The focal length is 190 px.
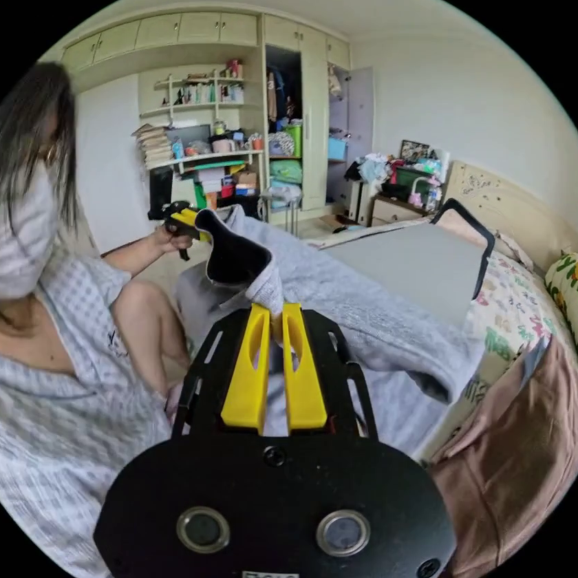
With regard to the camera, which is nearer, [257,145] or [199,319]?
[199,319]

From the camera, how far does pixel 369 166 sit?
167.2 cm

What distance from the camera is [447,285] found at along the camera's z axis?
1.560 feet

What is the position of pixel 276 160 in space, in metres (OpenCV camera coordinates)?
(-0.123, -1.516, 2.026)

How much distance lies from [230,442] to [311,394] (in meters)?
0.033

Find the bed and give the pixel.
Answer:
(518, 296)

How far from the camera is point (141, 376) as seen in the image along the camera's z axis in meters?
0.373

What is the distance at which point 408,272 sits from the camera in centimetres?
51.4

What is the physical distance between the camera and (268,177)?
6.403 ft

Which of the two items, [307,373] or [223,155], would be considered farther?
[223,155]

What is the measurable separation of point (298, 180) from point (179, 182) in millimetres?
1346

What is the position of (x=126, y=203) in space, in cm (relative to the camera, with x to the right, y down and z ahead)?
(-188.7, -106.9, 167.7)

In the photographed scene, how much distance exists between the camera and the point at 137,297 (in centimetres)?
38.2

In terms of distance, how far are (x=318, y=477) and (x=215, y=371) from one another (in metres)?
0.055

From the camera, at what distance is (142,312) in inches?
15.19

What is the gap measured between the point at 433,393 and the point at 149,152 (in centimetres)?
224.2

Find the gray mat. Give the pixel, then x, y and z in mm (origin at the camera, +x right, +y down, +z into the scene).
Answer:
(415, 268), at (396, -71, 538)

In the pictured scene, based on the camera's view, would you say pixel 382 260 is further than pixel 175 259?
No

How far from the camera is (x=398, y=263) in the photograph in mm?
553
